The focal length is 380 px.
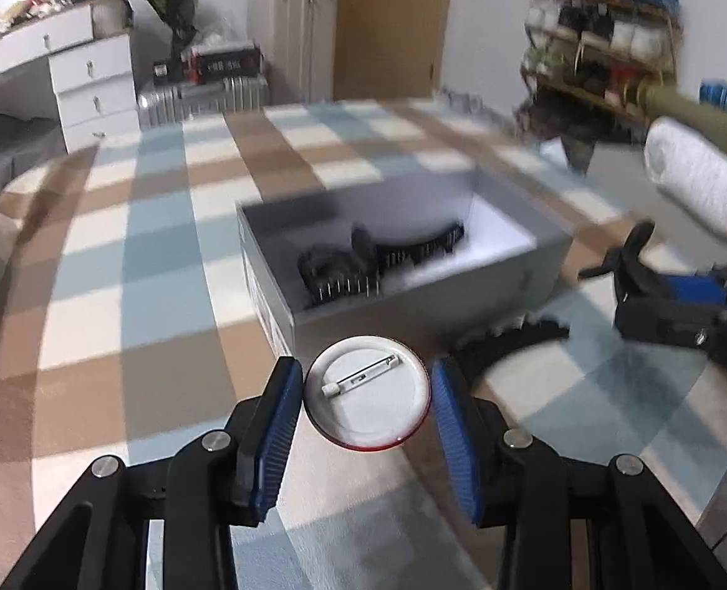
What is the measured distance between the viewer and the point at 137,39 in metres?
1.172

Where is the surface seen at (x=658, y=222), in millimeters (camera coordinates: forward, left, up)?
(364, -363, 83)

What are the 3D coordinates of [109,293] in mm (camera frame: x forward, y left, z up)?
(230, 181, -2)

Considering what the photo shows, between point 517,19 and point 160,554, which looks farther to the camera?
point 517,19

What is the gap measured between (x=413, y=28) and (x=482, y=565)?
8.030 feet

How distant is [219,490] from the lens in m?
0.067

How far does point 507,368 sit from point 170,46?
1.965m

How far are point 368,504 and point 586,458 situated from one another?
0.119 m

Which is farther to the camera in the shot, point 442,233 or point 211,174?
point 211,174

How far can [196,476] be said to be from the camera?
6.6cm

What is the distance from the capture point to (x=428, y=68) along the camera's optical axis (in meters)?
2.116

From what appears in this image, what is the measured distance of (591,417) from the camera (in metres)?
0.188

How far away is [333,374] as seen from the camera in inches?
5.02

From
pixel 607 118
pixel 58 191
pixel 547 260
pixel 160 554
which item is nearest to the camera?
pixel 160 554

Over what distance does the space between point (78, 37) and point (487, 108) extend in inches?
79.95

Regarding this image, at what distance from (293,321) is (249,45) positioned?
1.305m

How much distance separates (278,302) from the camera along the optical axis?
0.154 metres

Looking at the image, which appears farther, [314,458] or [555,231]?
[555,231]

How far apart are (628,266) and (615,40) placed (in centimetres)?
143.0

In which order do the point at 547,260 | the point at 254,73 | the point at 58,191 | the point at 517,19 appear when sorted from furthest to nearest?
the point at 517,19
the point at 254,73
the point at 58,191
the point at 547,260

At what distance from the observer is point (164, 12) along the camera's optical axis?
113.4 centimetres

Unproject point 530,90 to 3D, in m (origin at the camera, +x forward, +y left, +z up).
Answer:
(1.510, -0.798, 0.961)

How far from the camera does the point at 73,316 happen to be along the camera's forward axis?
0.211 m
